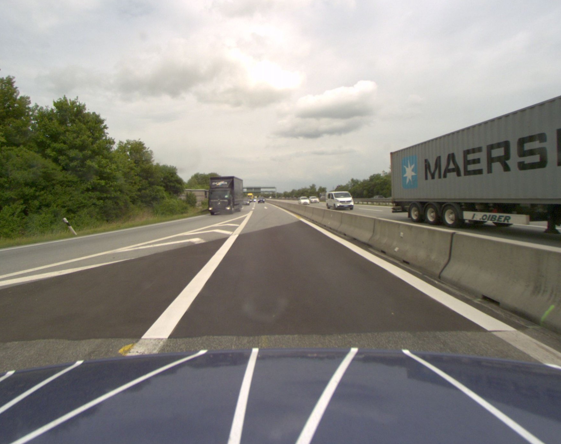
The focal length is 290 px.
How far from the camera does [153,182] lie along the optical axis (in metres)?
30.3

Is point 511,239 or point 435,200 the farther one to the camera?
point 435,200

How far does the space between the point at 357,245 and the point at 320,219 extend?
718 centimetres

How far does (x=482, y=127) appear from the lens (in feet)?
35.3

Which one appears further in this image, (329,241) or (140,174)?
(140,174)

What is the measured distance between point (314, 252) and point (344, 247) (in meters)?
1.16

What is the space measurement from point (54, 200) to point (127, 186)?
304 inches

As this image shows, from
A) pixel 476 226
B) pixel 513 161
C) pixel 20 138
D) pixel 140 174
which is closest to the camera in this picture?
pixel 513 161

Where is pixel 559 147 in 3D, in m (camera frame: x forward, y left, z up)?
(8.25, -7.26, 1.99)

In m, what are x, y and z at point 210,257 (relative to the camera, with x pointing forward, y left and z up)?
(8.24, 2.04, -0.99)

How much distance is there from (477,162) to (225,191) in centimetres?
2213

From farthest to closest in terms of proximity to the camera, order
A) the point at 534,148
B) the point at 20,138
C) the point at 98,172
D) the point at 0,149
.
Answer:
the point at 98,172, the point at 20,138, the point at 0,149, the point at 534,148

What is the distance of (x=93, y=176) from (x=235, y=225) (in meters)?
12.1

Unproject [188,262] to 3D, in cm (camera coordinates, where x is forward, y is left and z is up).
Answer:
(767, 250, -106)

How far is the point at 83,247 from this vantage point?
11056 millimetres

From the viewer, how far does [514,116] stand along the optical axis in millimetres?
9475

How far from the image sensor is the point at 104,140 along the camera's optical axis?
823 inches

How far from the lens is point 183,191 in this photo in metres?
34.5

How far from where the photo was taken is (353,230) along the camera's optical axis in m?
10.7

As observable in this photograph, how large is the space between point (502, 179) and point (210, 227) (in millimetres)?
13152

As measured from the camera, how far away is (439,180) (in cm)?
1335

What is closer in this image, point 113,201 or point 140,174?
point 113,201

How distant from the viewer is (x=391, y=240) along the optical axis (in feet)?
25.1
